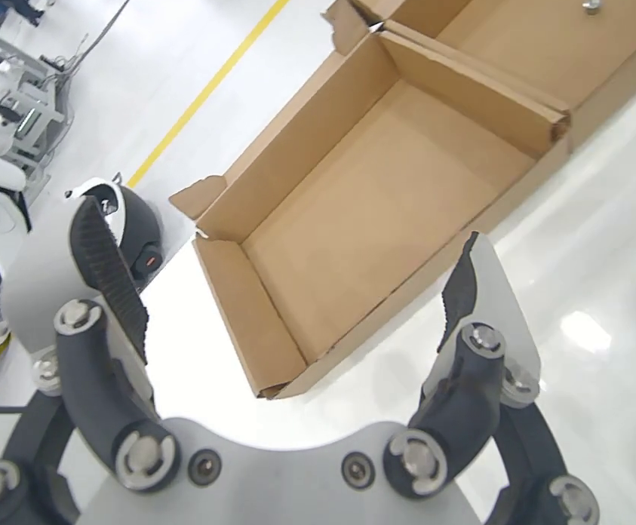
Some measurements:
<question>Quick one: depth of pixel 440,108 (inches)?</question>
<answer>14.5</answer>
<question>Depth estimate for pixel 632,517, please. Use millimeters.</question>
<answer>236</answer>
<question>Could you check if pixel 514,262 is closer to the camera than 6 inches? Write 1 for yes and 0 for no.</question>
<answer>0</answer>
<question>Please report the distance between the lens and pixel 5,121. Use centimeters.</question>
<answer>92.3</answer>
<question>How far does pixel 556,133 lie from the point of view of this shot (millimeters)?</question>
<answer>263</answer>
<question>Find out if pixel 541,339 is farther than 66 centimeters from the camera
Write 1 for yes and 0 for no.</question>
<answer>0</answer>
